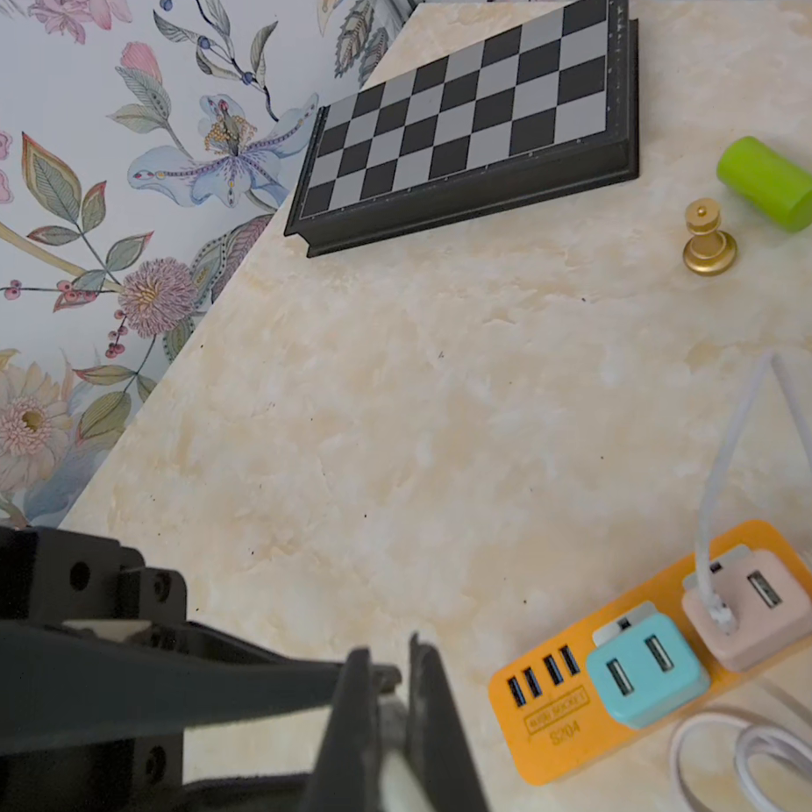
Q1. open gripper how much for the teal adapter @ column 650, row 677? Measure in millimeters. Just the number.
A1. 39

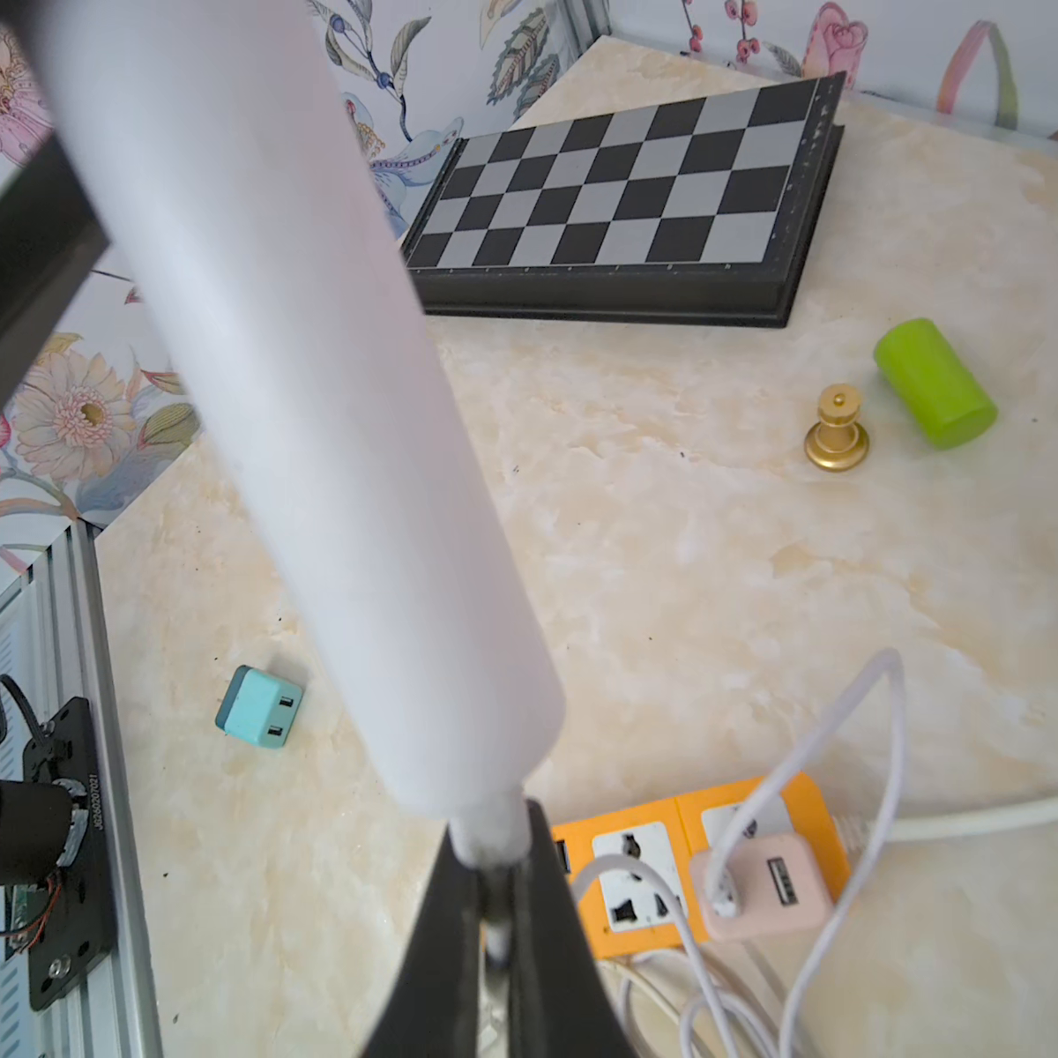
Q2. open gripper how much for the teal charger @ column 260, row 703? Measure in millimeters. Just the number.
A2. 50

